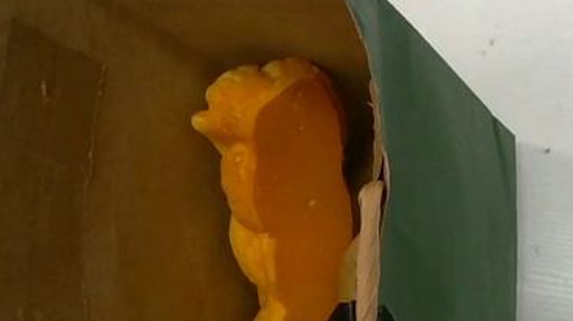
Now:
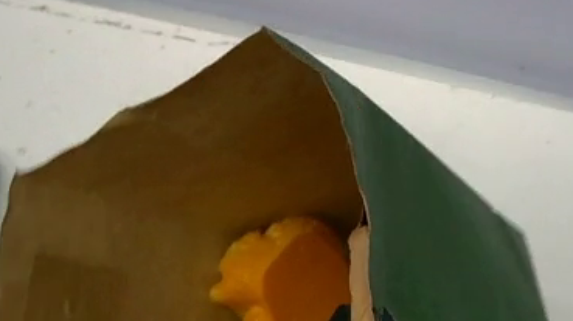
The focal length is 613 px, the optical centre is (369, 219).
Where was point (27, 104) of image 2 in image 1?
hidden
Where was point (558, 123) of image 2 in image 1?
out of view
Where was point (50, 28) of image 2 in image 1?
out of view
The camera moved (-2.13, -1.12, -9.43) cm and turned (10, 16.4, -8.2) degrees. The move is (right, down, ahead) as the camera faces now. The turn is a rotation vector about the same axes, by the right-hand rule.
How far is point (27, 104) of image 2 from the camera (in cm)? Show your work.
In image 1: hidden, so can't triangulate
Depth ≈ 55.2 cm
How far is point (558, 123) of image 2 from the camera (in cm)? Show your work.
In image 1: out of view, so can't triangulate
Depth ≈ 55.1 cm
